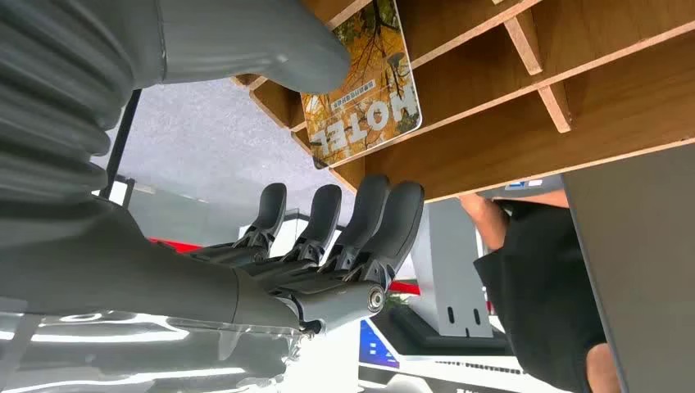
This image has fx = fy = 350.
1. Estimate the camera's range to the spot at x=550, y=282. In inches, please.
That's 26.1 in.
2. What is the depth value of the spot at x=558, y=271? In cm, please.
It's 65.8 cm away.
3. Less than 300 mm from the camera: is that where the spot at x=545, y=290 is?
no
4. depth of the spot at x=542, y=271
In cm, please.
It's about 67.9 cm away.
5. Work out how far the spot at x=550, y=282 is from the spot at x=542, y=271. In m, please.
0.025 m or so.
